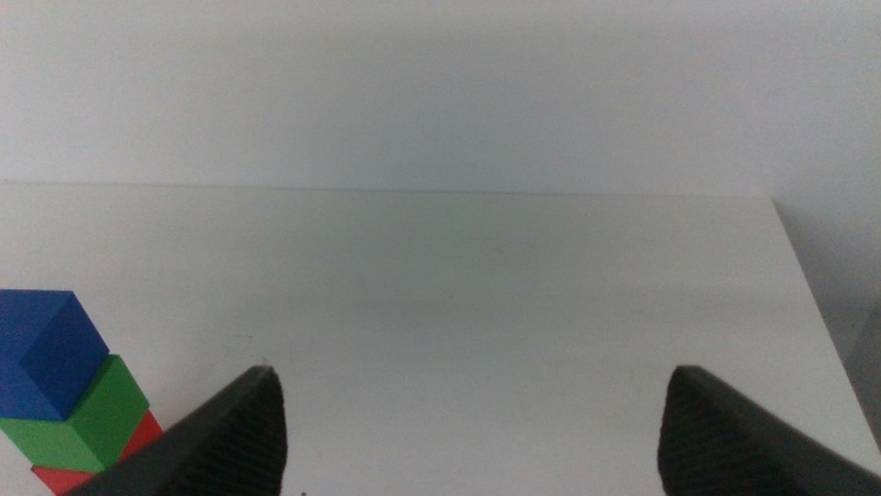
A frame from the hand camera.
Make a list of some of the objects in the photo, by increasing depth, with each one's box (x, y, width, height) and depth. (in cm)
1. blue cube: [0, 289, 109, 131], 33.1 cm
2. green cube: [0, 355, 149, 118], 35.9 cm

